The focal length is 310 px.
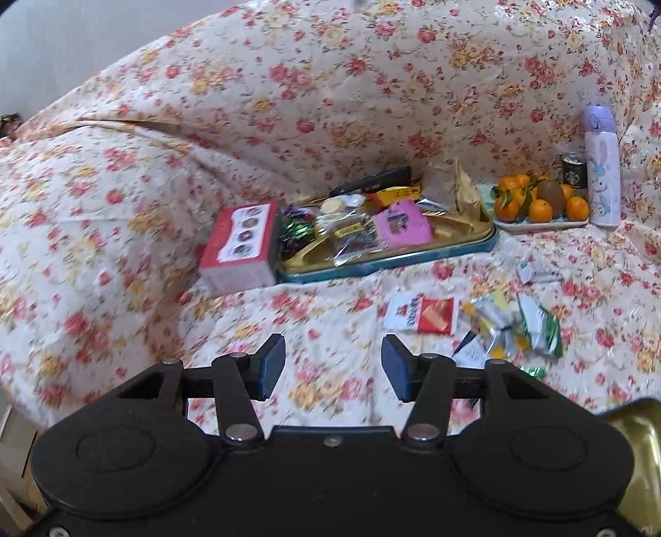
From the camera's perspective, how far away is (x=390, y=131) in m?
0.439

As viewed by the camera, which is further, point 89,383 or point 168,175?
point 168,175

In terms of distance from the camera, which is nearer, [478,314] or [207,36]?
[478,314]

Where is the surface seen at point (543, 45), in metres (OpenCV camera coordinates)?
(0.310, -0.332, 0.283)

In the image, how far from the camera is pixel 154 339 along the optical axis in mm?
358

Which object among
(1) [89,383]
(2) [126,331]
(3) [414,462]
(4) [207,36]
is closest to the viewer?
(3) [414,462]

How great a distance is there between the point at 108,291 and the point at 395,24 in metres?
0.492

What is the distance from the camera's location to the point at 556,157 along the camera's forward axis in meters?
0.420

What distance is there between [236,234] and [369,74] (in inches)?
11.62

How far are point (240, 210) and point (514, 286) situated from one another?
1.340ft

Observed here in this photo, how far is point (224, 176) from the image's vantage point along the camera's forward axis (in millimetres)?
472

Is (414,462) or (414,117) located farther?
(414,117)

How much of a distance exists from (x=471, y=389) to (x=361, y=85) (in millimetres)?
416

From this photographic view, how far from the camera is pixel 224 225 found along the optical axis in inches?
17.45

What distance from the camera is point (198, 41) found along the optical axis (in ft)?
1.107

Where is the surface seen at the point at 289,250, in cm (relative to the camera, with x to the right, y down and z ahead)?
(-6.0, -2.6, 41.7)

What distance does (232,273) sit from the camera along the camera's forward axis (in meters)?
0.387

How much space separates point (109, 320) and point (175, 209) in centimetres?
19.0

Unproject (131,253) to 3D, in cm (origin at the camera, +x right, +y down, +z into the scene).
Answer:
(-24.4, -2.0, 31.3)

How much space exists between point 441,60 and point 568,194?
0.293m

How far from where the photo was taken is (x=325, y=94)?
0.388 m

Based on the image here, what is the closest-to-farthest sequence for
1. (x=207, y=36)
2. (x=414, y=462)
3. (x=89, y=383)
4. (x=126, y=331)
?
(x=414, y=462) → (x=89, y=383) → (x=126, y=331) → (x=207, y=36)

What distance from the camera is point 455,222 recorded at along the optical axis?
0.387 m
